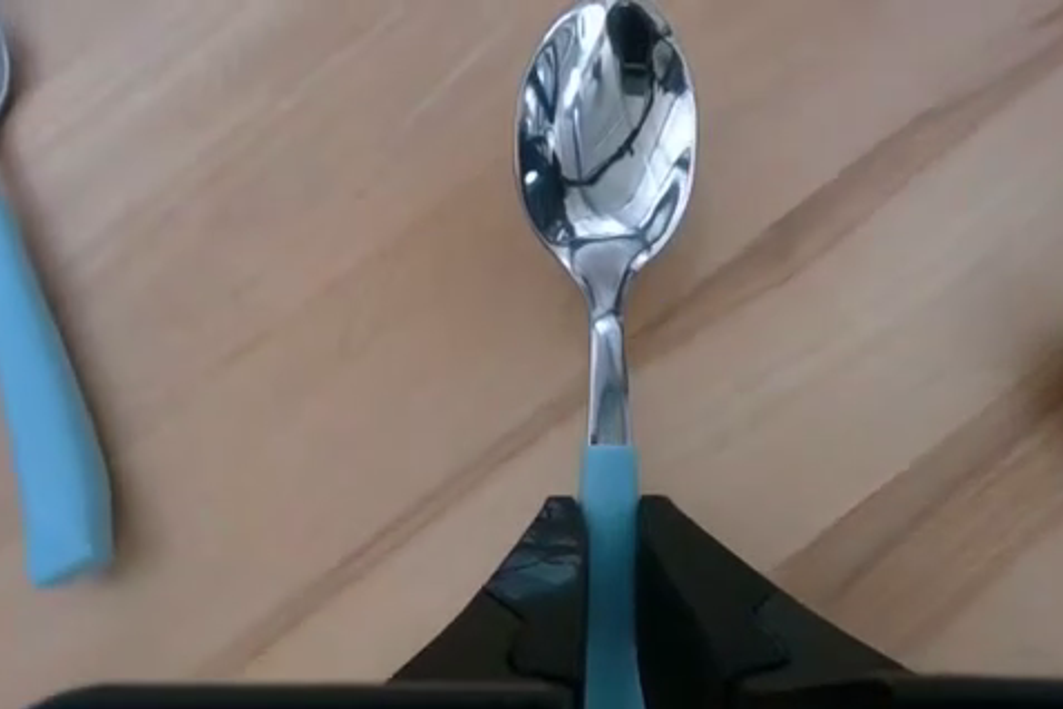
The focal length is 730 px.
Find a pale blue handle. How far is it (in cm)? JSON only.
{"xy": [63, 489], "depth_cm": 13.3}
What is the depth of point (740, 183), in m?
0.134
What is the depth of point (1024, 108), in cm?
12.9
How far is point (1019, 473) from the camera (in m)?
0.116
